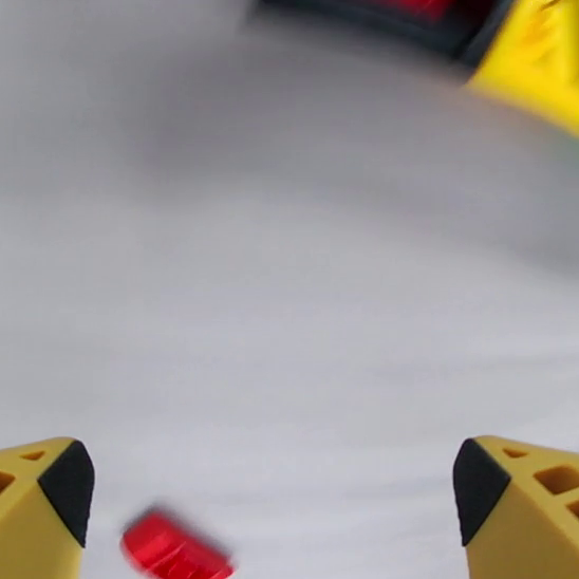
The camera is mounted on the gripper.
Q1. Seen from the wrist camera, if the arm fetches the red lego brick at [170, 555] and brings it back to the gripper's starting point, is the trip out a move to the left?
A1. yes

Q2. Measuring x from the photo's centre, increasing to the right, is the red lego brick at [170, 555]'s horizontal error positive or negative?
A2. negative

